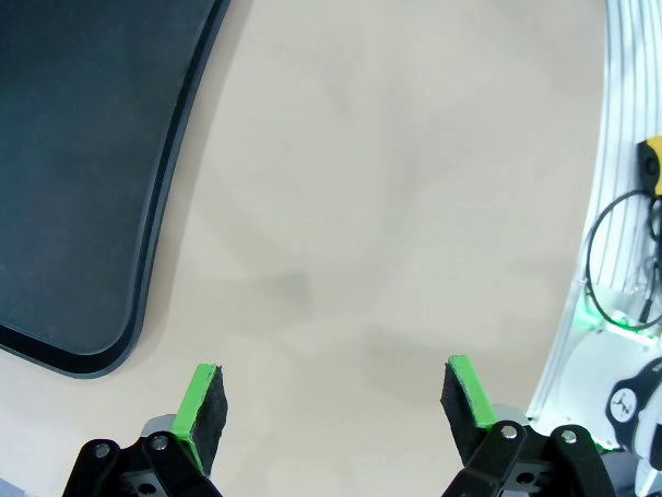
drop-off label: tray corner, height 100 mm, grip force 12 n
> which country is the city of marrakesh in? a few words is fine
morocco
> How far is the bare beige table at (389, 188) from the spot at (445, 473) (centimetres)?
Best guess: 23.7 centimetres.
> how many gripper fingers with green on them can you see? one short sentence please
there are two gripper fingers with green on them.
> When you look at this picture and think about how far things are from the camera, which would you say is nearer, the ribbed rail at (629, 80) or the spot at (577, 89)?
The spot at (577, 89) is closest.
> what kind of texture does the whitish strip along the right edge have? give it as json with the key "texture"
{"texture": "ribbed"}
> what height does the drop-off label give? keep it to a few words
100 mm
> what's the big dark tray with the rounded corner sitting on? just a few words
a beige surface
